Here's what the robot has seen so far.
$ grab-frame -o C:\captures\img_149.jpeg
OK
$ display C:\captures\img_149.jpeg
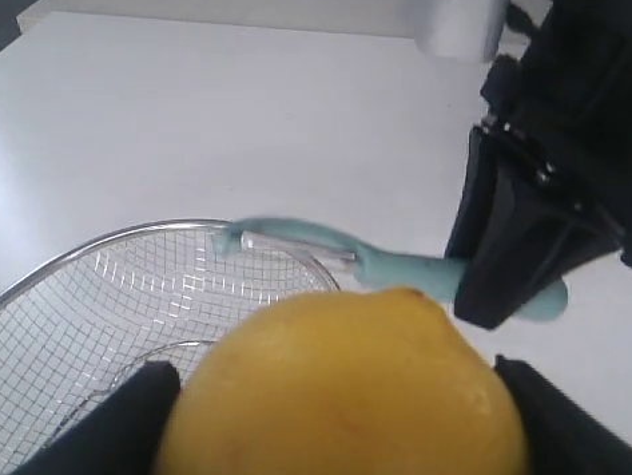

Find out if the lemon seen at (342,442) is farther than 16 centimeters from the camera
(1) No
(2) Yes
(1) No
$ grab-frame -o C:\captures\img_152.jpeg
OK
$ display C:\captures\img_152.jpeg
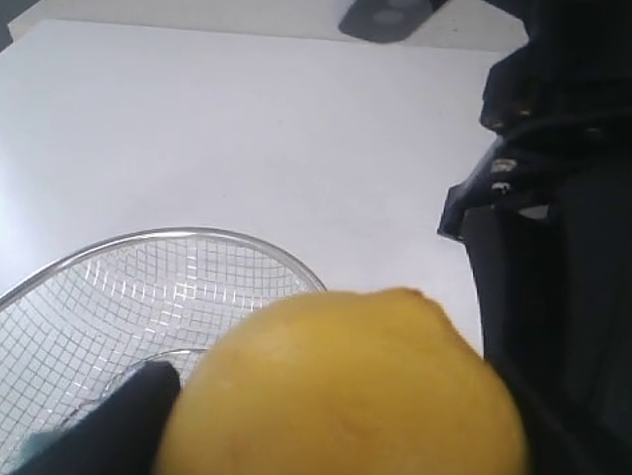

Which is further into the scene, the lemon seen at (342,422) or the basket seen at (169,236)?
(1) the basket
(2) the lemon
(1) the basket
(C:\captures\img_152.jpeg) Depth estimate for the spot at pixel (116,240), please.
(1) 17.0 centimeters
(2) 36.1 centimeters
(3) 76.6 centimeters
(2) 36.1 centimeters
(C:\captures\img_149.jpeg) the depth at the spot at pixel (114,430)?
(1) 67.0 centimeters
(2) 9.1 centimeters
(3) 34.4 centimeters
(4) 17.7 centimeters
(2) 9.1 centimeters
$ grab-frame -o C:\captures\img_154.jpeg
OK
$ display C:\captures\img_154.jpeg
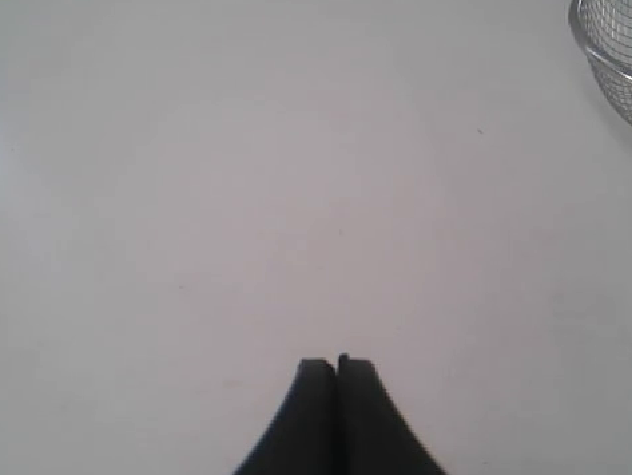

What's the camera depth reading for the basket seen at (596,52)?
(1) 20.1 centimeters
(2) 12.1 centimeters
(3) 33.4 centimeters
(3) 33.4 centimeters
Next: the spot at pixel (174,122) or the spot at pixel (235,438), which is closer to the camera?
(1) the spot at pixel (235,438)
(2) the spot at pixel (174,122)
(1) the spot at pixel (235,438)
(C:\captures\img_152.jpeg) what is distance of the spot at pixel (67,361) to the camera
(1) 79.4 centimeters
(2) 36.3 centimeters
(2) 36.3 centimeters
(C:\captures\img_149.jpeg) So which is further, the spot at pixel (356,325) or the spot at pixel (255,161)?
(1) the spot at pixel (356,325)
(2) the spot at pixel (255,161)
(2) the spot at pixel (255,161)
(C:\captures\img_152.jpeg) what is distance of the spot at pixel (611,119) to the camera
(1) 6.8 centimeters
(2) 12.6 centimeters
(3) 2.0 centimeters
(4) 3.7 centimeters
(2) 12.6 centimeters
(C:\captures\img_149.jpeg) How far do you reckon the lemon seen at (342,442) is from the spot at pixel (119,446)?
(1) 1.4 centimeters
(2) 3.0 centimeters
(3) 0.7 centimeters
(2) 3.0 centimeters
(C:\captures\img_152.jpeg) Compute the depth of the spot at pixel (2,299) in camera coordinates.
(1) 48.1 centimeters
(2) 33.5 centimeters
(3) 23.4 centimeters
(2) 33.5 centimeters
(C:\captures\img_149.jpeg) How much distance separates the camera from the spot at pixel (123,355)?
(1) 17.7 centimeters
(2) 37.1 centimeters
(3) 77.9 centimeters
(2) 37.1 centimeters
